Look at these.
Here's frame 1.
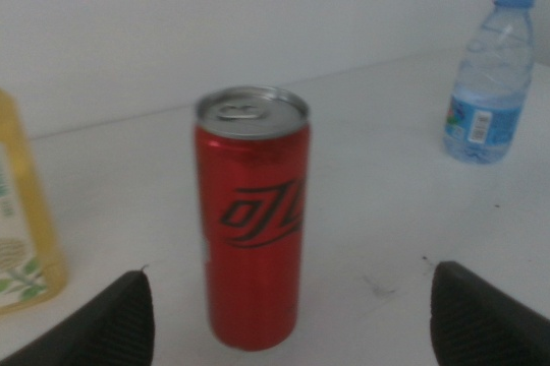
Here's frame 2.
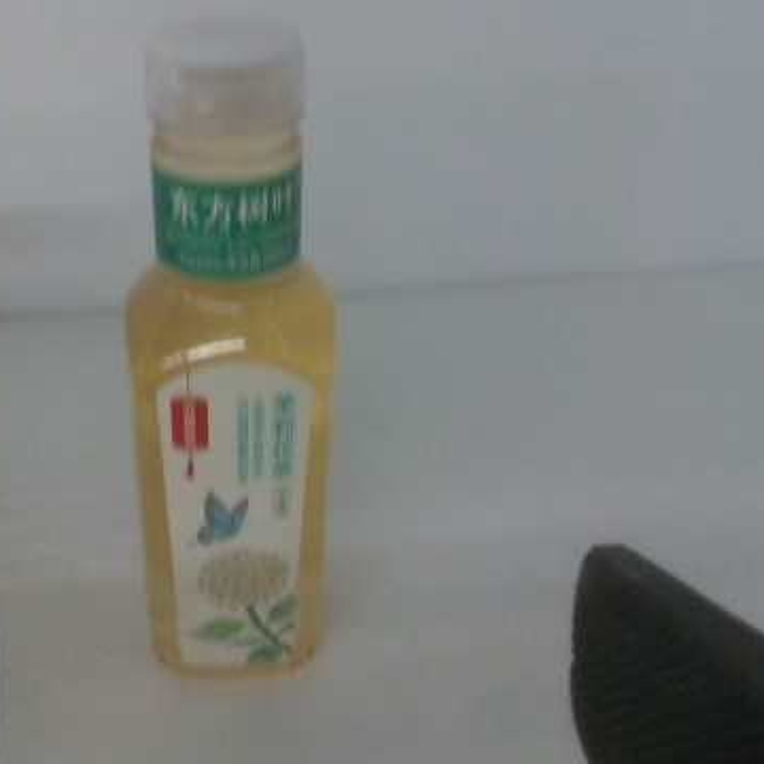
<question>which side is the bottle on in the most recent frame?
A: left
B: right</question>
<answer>A</answer>
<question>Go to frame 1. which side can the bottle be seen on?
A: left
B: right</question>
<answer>B</answer>
